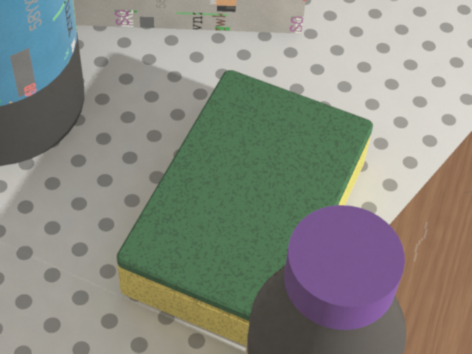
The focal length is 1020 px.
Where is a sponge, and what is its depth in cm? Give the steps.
Position in the image: (238, 200)
Edges: (178, 317), (308, 97)
Size in pixels = sqrt((308 - 178)**2 + (317 - 97)**2) = 256 px
Physical size ~ 10.7 cm
Distance = focal length * physical size / size in pixels = 1020 * 10.7 / 256 = 42.6 cm
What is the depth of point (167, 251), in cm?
38.4
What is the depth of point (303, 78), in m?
0.471
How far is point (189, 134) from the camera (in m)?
0.415
